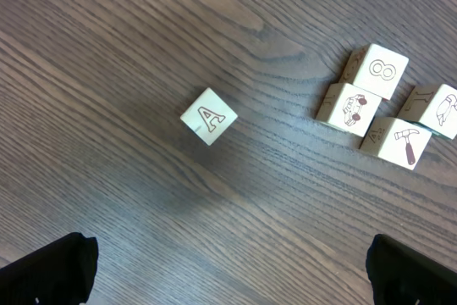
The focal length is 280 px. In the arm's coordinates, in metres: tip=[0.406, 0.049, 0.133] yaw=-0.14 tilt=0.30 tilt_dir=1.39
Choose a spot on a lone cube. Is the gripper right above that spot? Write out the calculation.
Lone cube: at (208, 119)
Going straight down, the gripper lands at: (218, 168)
Error right in the picture ~ -0.008 m
Error up in the picture ~ 0.041 m
Picture right, in the arm's axes = (cos(yaw), sin(yaw)) = (cos(-0.14), sin(-0.14)) = (0.990, -0.140)
Picture up, in the arm's axes = (-sin(yaw), cos(yaw)) = (0.140, 0.990)
Move = error right * picture right + error up * picture up = -0.008 * (0.990, -0.140) + 0.041 * (0.140, 0.990) = (-0.002, 0.042) m
New position = tip + move = (0.406, 0.049) + (-0.002, 0.042) = (0.404, 0.091) m
Distance to move = sqrt((-0.002)**2 + 0.042**2) = 0.042 m
Lined up (within 0.02 m)? 0.042 >= 0.02, so no
